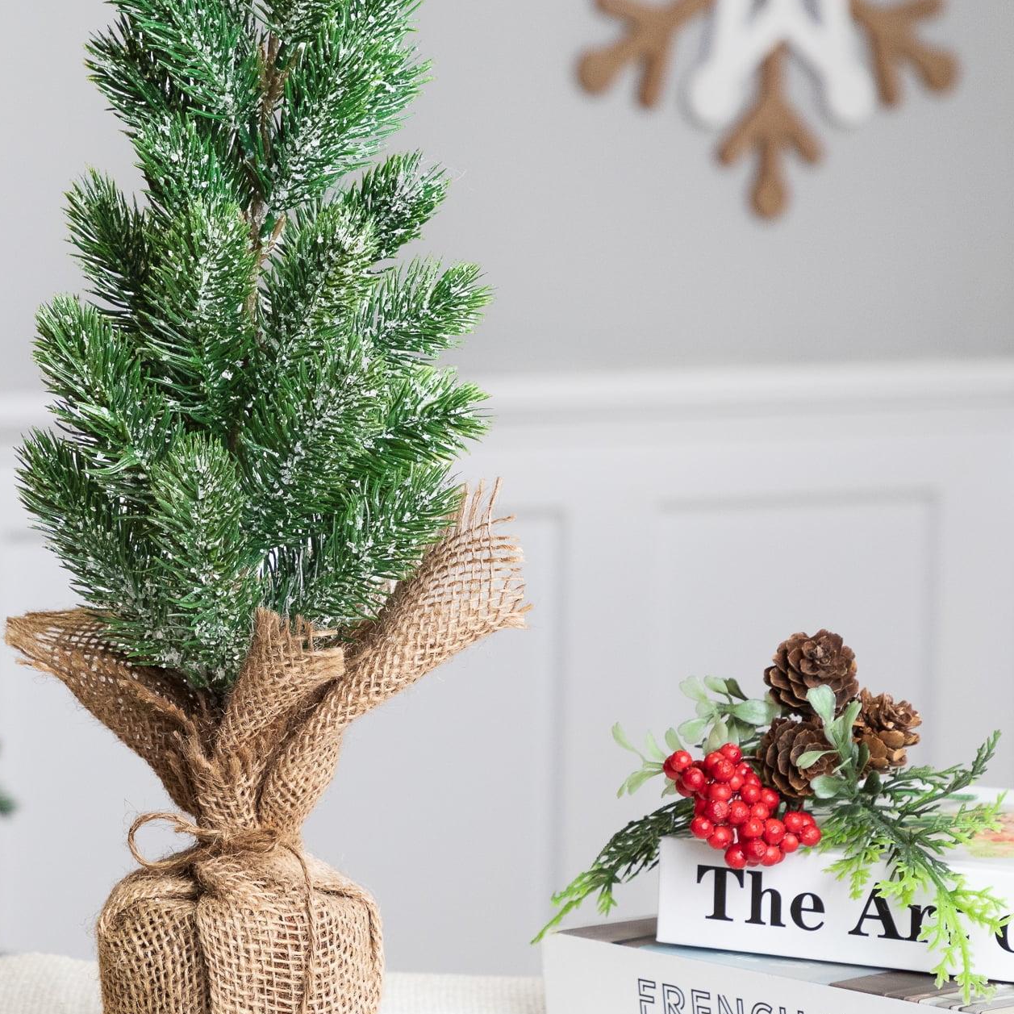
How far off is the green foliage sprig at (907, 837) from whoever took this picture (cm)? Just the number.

95.2

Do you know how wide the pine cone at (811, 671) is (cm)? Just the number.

3.2

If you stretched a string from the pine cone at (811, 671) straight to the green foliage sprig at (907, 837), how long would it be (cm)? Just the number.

6.8

